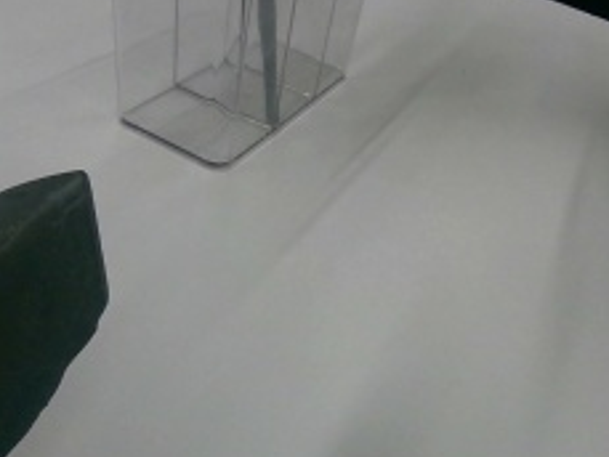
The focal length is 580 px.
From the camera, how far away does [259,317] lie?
199mm

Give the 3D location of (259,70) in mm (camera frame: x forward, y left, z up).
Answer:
(237, 18, 65)

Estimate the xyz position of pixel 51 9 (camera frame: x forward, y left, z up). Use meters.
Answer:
(0.342, 0.146, 0.127)

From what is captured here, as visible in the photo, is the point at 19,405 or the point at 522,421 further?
the point at 522,421

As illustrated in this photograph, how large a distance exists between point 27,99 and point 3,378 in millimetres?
240

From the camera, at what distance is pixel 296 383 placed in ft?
0.597

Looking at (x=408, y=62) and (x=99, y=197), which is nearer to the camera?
(x=99, y=197)

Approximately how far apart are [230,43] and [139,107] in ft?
0.199

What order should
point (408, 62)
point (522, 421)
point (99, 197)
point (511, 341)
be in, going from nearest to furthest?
point (522, 421) → point (511, 341) → point (99, 197) → point (408, 62)

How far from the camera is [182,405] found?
0.171 meters

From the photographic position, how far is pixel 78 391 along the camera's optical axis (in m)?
0.169

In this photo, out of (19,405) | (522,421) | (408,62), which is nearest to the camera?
(19,405)

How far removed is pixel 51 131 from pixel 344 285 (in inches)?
5.72

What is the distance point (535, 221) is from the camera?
0.266 meters

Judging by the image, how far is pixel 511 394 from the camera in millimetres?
190

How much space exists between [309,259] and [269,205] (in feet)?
0.109

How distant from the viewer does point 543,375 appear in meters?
0.198

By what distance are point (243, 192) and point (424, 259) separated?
3.17 inches

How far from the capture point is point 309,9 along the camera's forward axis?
9.94 inches

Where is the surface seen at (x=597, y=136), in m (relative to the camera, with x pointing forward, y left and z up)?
(0.342, -0.181, 0.057)

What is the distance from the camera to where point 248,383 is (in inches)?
7.07

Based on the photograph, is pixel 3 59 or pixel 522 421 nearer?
pixel 522 421

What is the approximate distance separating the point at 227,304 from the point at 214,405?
1.52 inches
